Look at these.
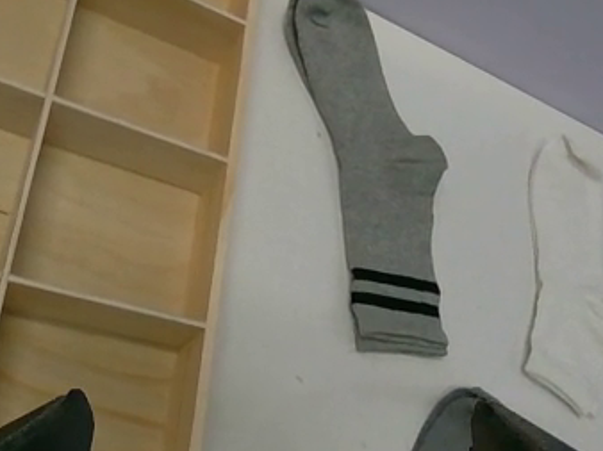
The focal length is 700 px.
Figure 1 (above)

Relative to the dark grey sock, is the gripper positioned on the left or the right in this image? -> left
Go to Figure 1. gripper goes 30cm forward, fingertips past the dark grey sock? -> No
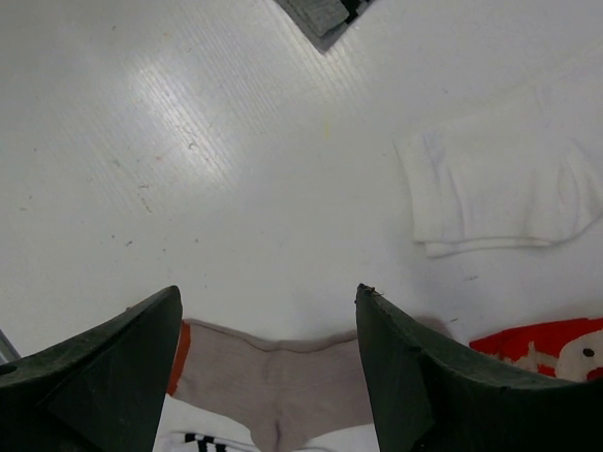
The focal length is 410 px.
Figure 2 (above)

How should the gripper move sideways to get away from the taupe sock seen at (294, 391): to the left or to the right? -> left
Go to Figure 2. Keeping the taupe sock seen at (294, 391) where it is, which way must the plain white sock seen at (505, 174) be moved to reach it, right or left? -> left
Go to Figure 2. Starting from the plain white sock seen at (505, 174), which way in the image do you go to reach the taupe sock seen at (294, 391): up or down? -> down
